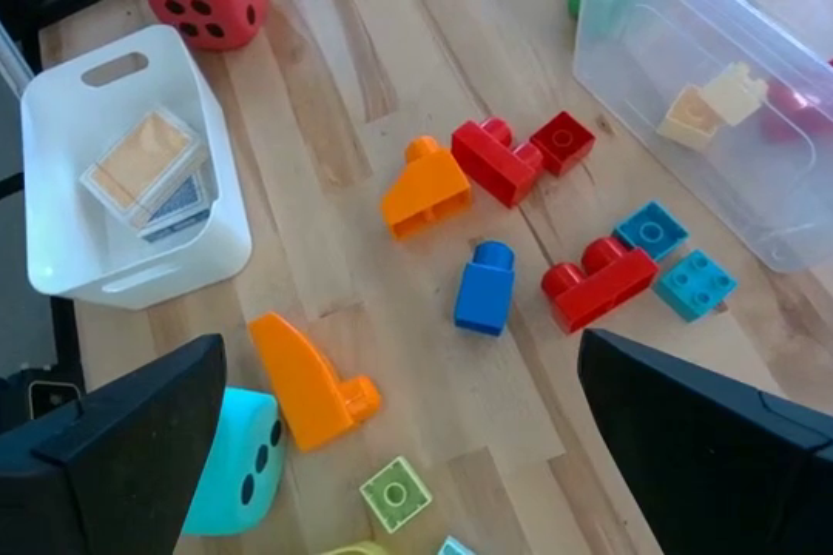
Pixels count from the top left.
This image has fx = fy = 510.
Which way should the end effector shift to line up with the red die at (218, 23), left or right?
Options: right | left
left

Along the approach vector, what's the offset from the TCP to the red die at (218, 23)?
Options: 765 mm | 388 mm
388 mm

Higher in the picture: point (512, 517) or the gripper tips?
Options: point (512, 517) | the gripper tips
the gripper tips

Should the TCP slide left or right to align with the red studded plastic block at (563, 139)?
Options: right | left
right

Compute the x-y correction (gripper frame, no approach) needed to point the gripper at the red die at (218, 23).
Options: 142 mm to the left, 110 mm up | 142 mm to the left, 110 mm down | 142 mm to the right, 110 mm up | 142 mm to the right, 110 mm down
142 mm to the left, 110 mm up

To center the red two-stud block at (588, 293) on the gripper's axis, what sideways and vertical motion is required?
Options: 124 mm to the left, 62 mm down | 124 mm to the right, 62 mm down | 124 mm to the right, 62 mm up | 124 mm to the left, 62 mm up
124 mm to the right, 62 mm down

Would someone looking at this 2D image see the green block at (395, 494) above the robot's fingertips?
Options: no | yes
no

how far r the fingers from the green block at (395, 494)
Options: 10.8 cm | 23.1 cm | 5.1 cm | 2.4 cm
23.1 cm

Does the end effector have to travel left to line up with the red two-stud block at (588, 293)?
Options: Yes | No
No

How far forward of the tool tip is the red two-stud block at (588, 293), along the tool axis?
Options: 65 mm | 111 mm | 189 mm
189 mm

